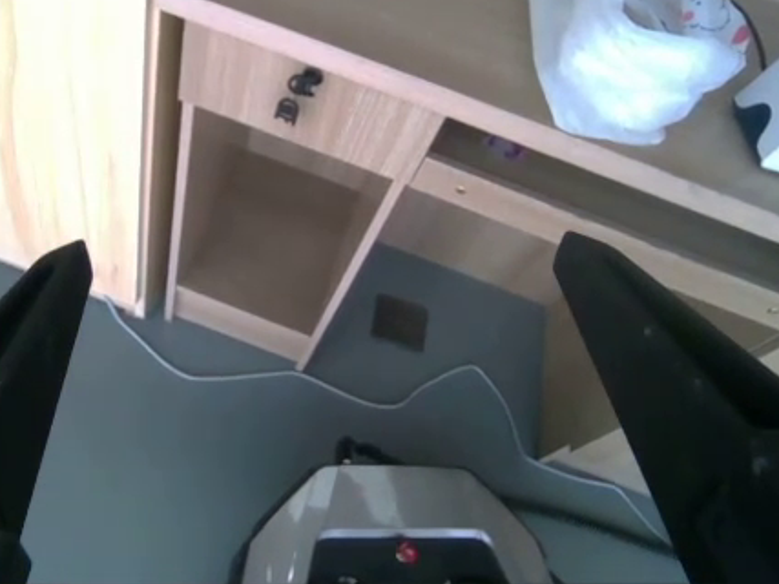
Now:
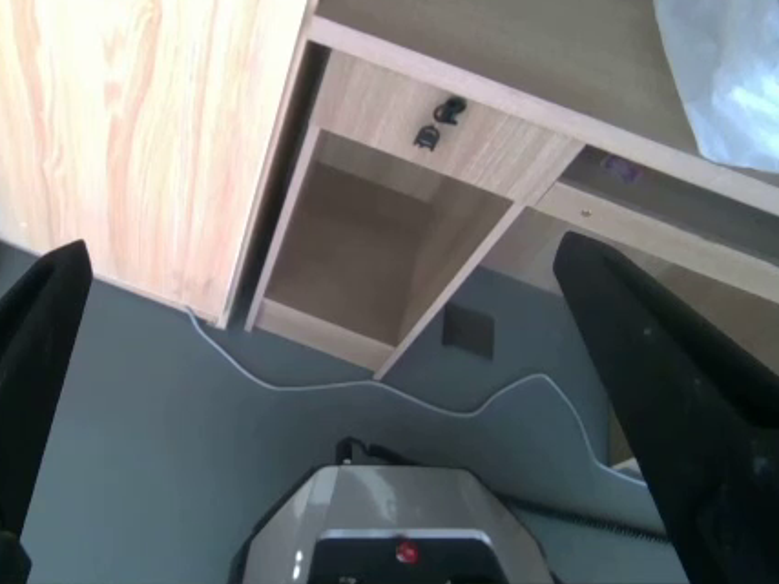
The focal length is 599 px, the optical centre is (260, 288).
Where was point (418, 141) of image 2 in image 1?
[279, 114]
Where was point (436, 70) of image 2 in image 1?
[283, 38]
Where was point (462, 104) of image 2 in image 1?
[318, 76]
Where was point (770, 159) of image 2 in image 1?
[617, 128]
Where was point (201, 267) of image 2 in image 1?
[105, 253]
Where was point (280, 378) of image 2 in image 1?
[197, 368]
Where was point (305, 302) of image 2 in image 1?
[220, 289]
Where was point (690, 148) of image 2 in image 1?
[545, 119]
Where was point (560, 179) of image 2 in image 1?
[430, 155]
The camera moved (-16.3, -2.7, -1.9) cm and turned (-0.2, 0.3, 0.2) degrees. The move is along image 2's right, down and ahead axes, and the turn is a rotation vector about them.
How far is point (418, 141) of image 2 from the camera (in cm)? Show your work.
Same point in image 1: (279, 114)
Lens distortion: small
Without the rotation = (279, 114) rotated by (0.2, -0.3, -0.2) degrees = (275, 112)
Parallax in x = 275 − 418 = -143 px
Pixels from centre = 275 − 260 = 15 px
Depth = (focal length × move right − pixels from centre × move ahead) ÷ parallax = (599 × (-16.3) − 15 × (-1.9)) ÷ (-143) = (-9763.7 − (-28.5)) ÷ (-143) = -9735.2 ÷ (-143) = 68.1 cm
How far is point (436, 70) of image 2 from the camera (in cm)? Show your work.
Same point in image 1: (283, 38)
Lens distortion: small
Without the rotation = (283, 38) rotated by (0.2, -0.3, -0.2) degrees = (279, 36)
Parallax in x = 279 − 436 = -157 px
Pixels from centre = 279 − 260 = 19 px
Depth = (focal length × move right − pixels from centre × move ahead) ÷ parallax = (599 × (-16.3) − 19 × (-1.9)) ÷ (-157) = (-9763.7 − (-36.1)) ÷ (-157) = -9727.6 ÷ (-157) = 62.0 cm
